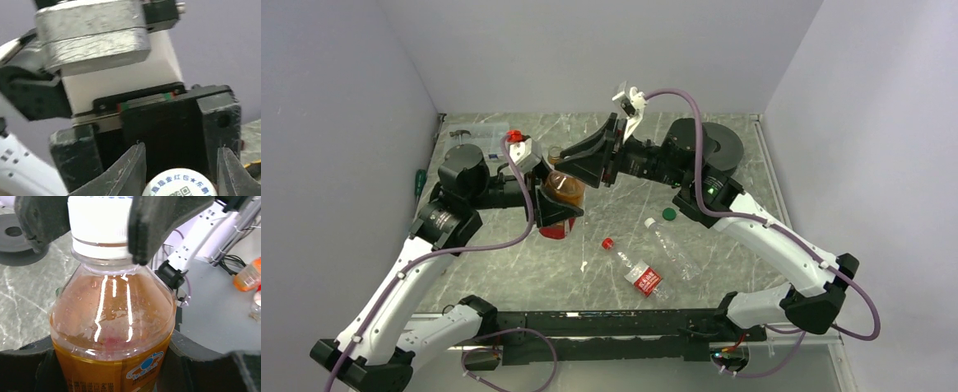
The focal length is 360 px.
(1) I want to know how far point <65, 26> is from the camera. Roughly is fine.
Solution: Roughly 15 centimeters
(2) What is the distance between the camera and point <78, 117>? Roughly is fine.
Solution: Roughly 19 centimeters
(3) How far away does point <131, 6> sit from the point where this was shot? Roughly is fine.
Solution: Roughly 15 centimeters
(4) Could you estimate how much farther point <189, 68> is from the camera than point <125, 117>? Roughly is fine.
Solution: Roughly 55 centimeters
